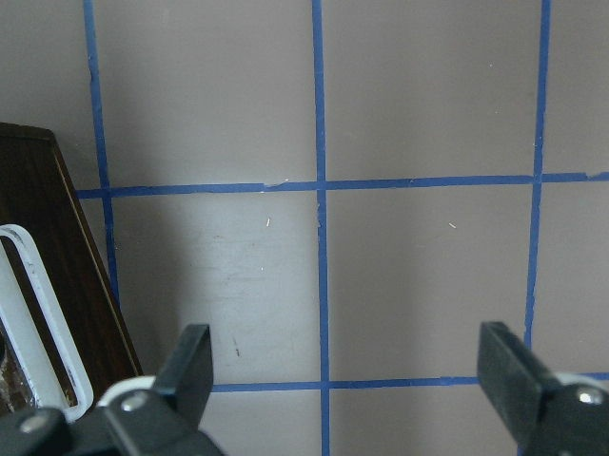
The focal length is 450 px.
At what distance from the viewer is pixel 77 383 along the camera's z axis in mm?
352

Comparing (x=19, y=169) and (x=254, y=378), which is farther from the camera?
(x=254, y=378)

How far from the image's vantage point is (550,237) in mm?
496

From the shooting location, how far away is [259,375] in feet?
1.713

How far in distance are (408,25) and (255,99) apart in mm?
176

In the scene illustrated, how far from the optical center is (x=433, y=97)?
47.2cm

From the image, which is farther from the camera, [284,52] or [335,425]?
[335,425]

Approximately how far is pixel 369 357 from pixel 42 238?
363 millimetres

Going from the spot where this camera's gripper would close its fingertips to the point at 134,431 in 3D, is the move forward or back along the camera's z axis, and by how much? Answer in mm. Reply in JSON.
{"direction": "back", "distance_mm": 69}

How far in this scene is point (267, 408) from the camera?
0.529 metres

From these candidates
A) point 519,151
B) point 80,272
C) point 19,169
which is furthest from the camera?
point 519,151

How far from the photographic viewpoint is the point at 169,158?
48.1cm

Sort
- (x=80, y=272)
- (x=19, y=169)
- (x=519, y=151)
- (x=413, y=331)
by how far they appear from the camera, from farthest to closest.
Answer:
1. (x=413, y=331)
2. (x=519, y=151)
3. (x=80, y=272)
4. (x=19, y=169)

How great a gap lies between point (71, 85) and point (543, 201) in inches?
20.59

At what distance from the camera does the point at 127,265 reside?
49.9 centimetres

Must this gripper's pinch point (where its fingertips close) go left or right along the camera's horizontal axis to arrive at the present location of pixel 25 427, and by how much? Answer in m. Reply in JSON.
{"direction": "left", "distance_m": 0.070}

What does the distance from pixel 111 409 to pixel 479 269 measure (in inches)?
18.38

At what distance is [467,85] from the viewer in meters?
0.469

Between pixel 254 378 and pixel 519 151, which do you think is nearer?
pixel 519 151

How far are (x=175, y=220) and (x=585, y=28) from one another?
0.480 m

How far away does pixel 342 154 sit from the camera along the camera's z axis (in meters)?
0.481

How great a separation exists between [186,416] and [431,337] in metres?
0.443

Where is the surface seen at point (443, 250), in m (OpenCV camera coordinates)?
(0.147, 0.027, 0.498)

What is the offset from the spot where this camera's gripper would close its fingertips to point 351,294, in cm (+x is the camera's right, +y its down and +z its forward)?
(3.4, 4.0, 34.7)

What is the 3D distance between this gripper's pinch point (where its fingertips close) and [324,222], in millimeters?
337

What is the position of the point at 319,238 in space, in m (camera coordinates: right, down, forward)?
(0.008, 0.014, 0.496)

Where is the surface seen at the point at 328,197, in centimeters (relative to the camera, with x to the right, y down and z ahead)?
(1.8, -3.2, 48.9)
